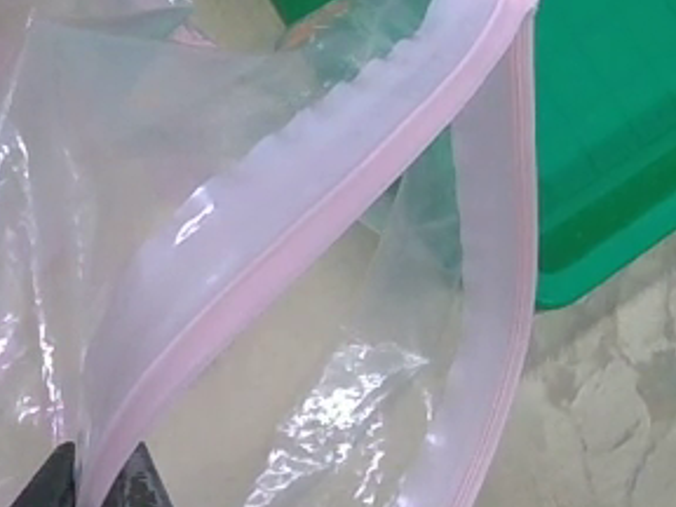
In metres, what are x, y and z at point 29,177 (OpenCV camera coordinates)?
(-0.104, -0.026, 0.329)

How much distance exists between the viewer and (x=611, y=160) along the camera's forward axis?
0.432 meters

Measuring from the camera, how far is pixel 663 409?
1.390ft

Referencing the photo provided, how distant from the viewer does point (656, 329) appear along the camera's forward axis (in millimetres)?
429

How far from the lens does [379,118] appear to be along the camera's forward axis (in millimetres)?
141

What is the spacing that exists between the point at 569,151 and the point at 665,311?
7.5cm

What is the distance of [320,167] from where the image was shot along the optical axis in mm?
136

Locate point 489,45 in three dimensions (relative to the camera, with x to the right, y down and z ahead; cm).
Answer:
(2.1, -3.0, 15.4)

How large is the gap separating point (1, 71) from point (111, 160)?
0.167ft

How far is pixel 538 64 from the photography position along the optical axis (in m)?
0.429

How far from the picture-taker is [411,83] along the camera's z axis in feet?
0.486

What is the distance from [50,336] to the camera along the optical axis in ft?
1.052

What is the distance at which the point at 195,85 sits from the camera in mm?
366

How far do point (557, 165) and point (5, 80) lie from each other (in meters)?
0.218

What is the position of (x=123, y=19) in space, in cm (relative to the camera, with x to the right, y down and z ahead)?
(-7.9, -8.5, 36.3)
